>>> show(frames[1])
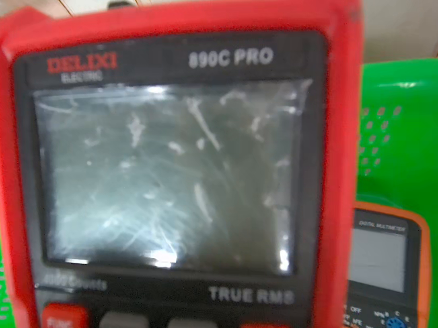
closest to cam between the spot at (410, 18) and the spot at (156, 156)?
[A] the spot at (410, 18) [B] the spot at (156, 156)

B

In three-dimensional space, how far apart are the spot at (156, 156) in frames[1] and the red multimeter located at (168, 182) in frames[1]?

6 millimetres

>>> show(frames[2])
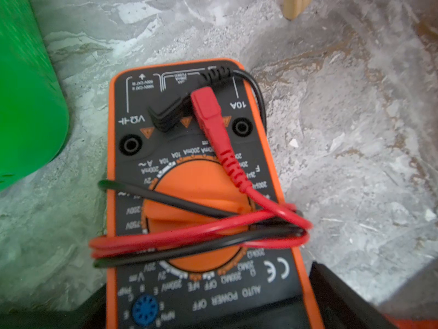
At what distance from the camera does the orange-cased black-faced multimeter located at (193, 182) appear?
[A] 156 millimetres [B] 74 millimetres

B

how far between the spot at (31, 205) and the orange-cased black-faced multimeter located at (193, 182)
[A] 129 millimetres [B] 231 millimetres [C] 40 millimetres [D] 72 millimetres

A

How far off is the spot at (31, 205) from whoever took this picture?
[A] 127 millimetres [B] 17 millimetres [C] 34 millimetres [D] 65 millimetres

A

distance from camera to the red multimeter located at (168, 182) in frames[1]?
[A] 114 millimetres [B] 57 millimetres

B

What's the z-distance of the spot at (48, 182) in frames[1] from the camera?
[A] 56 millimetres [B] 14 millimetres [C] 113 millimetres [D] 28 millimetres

A

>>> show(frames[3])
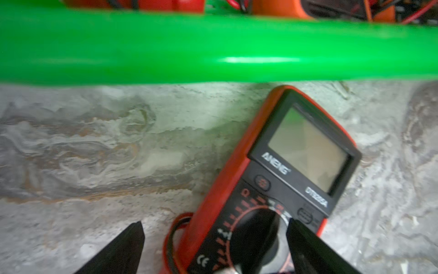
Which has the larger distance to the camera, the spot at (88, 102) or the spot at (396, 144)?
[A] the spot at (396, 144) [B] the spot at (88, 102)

A

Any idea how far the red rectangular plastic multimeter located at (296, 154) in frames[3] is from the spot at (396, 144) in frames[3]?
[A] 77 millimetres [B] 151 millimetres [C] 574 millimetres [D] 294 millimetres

B

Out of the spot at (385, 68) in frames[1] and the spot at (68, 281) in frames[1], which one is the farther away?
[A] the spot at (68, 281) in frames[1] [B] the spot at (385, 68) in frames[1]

B

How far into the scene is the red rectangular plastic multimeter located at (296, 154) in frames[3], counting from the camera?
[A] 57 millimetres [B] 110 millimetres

B

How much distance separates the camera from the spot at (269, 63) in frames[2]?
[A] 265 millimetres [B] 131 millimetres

B

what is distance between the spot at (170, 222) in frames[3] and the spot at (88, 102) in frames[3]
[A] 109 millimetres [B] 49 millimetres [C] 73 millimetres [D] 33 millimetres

A

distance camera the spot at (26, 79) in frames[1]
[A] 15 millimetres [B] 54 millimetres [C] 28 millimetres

B

